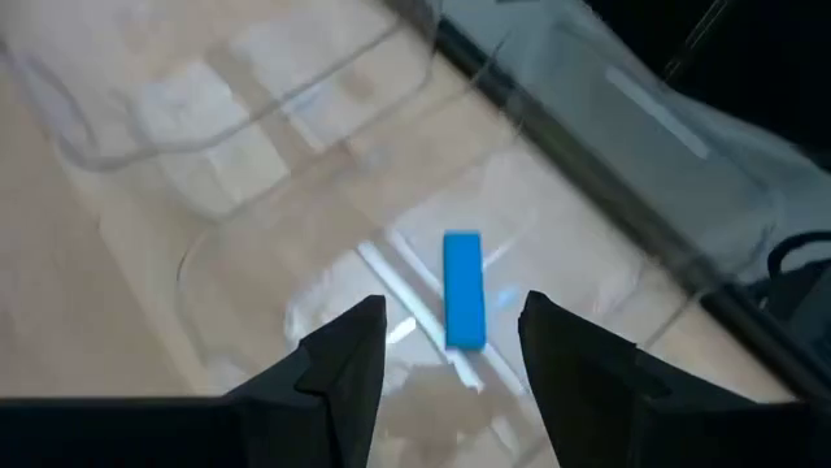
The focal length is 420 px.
By how much should the gripper move forward to bring its tips level with the small blue block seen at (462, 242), in mm? Digits only.
169

The small blue block right of the gripper? Yes or no?
yes

